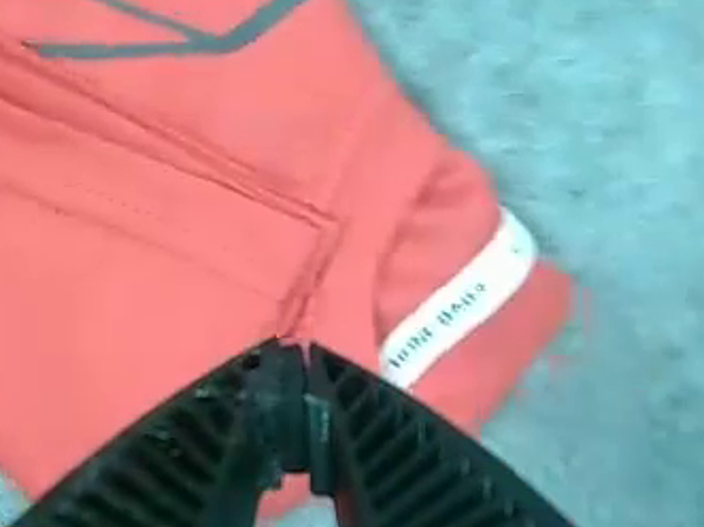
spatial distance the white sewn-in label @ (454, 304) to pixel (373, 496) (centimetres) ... 10.7
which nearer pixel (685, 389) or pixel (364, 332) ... pixel (364, 332)
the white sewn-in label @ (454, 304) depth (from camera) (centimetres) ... 20.9
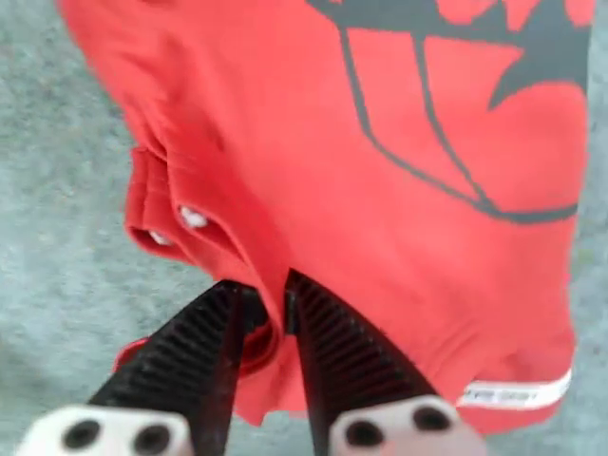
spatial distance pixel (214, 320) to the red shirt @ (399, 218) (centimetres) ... 7.2
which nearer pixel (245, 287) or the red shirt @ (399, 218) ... pixel (245, 287)
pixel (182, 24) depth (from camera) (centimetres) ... 12.6
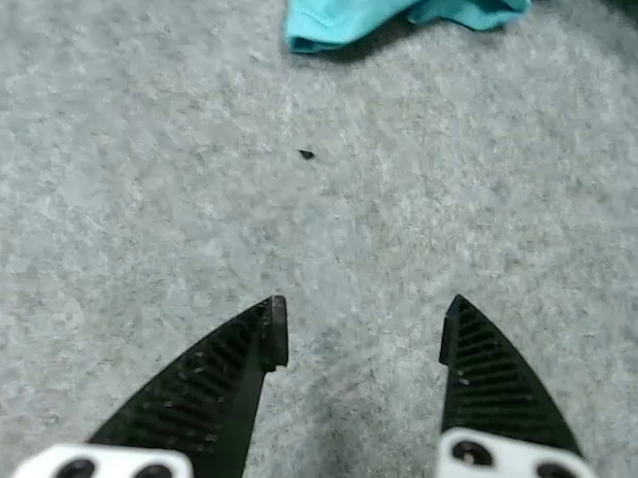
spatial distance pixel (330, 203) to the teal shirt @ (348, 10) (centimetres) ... 8.0
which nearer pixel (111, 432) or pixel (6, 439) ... pixel (111, 432)
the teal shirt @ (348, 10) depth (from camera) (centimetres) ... 19.5
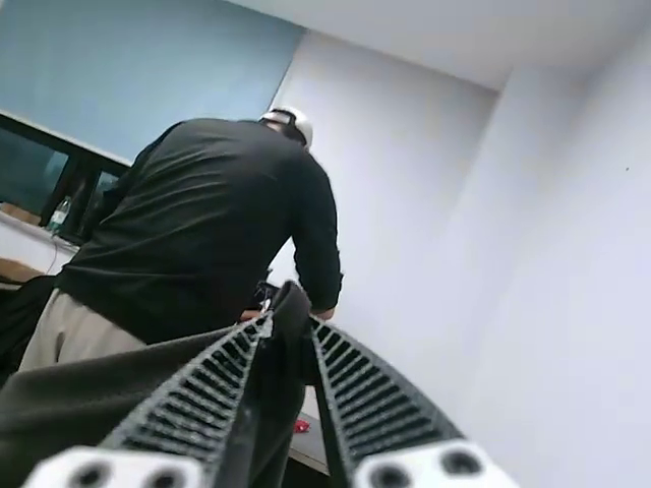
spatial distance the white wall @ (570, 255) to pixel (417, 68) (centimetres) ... 114.9
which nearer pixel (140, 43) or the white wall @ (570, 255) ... white wall @ (570, 255)
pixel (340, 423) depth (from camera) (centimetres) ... 8.8
